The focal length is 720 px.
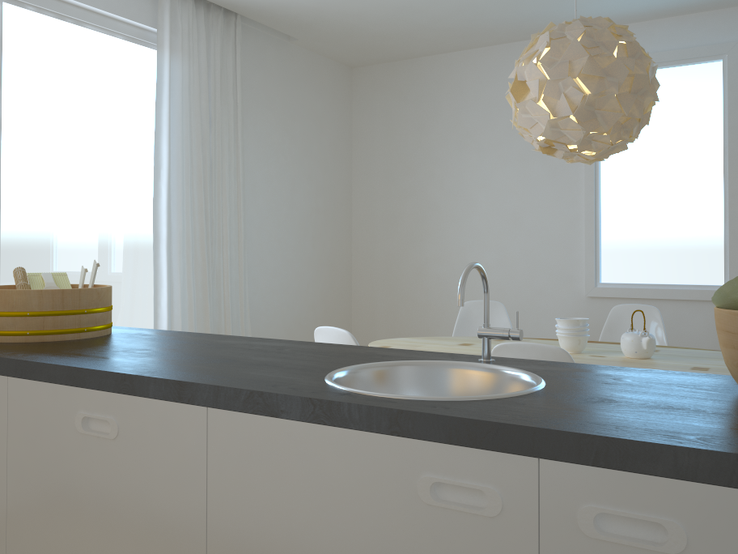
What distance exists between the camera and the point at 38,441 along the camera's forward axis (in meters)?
1.54

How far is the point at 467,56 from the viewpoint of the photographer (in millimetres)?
5268

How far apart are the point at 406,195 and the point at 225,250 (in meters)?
1.71

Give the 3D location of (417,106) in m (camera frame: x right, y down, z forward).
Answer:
(0.37, -1.32, 5.50)

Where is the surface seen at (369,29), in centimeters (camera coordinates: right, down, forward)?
(0, -167, 478)

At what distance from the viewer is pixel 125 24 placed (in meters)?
3.89

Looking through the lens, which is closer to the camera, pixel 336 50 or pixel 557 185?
pixel 557 185

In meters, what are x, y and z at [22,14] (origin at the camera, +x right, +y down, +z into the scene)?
(-1.69, -1.28, 3.40)

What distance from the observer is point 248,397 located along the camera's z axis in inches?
48.5

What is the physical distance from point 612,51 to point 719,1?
75.8 inches

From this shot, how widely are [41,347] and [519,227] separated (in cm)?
387

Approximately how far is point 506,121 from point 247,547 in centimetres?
436

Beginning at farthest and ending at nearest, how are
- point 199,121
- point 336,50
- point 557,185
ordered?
point 336,50
point 557,185
point 199,121

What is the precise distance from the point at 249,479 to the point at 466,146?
437 cm

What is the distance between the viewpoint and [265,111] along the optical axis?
4.86 metres

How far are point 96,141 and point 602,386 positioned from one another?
3275mm

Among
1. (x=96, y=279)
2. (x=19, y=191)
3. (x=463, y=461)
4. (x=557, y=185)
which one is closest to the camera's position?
(x=463, y=461)

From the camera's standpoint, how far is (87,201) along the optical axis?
12.3 ft

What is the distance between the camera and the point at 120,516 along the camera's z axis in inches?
55.4

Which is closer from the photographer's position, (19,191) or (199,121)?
(19,191)

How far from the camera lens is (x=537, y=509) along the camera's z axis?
976 millimetres

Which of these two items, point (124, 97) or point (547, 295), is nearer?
point (124, 97)

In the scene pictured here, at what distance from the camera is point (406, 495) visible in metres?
1.08
